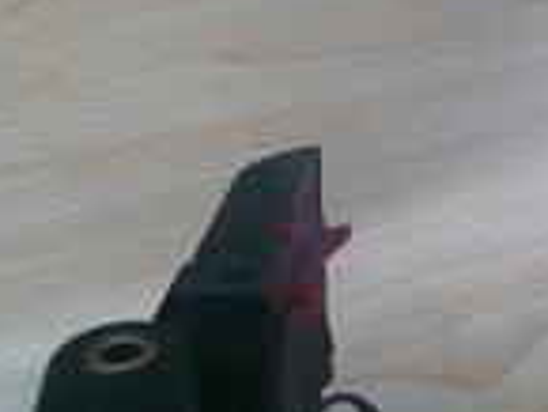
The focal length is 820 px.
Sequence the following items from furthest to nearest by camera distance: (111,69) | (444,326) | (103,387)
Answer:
(111,69) → (444,326) → (103,387)

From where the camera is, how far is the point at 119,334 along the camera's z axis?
3.06 inches

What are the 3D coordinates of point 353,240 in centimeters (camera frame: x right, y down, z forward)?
(1.8, 0.7, 18.2)

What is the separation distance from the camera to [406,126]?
0.203 metres

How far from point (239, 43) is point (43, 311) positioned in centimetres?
9.0

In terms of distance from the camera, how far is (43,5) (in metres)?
0.236

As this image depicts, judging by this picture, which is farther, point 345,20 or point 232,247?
point 345,20

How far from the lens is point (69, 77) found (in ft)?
0.713

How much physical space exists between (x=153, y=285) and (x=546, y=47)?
126 millimetres

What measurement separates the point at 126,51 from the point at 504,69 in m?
0.101

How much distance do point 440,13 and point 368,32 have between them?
0.023m

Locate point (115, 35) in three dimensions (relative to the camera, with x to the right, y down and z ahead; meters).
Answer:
(-0.041, -0.046, 0.228)

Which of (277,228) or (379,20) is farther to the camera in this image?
(379,20)

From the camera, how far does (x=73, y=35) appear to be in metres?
0.228

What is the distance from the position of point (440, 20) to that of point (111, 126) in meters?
0.095

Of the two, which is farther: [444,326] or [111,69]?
[111,69]

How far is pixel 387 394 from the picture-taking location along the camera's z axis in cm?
15.8

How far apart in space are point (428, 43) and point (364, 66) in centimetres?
2.1

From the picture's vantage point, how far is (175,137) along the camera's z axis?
203mm

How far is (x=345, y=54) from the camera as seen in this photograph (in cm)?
22.1

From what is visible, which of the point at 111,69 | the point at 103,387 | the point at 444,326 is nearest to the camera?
the point at 103,387

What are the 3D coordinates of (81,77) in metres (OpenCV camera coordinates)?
(-0.048, -0.033, 0.217)

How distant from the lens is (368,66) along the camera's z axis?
21.8 cm
